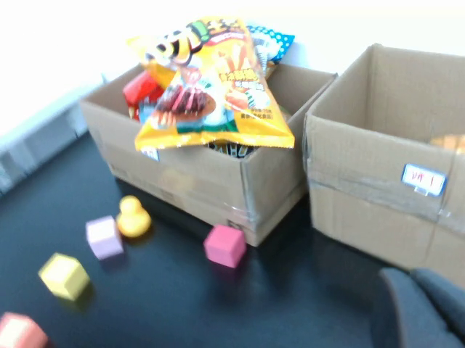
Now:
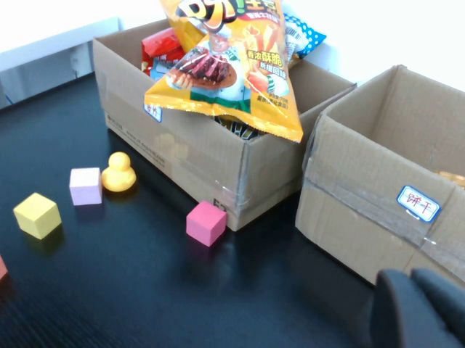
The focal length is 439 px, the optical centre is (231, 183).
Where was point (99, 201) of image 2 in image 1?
[121, 249]
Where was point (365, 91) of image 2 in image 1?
[346, 79]
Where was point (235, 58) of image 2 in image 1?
[209, 85]
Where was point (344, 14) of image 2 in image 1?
[307, 10]
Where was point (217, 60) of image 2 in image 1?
[193, 92]
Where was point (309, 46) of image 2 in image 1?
[281, 50]
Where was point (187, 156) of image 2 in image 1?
[191, 186]
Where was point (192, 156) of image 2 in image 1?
[196, 185]
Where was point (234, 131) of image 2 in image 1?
[230, 151]
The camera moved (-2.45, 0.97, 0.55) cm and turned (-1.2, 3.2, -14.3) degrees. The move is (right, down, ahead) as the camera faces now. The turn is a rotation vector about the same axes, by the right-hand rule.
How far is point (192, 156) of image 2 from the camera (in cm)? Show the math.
Match in image 1: (196, 185)
Lens distortion: small
Corrected for the turn = (196, 185) rotated by (1.2, -3.2, 14.3) degrees = (173, 164)
Disparity in x = 173 - 192 = -19 px
Pixels from centre = 173 - 231 = -58 px
Depth = (focal length * move right - pixels from centre * move ahead) / disparity = (439 * (-2.45) - (-58) * 0.55) / (-19) = (-1075.55 - (-31.9)) / (-19) = -1043.65 / (-19) = 54.9 cm
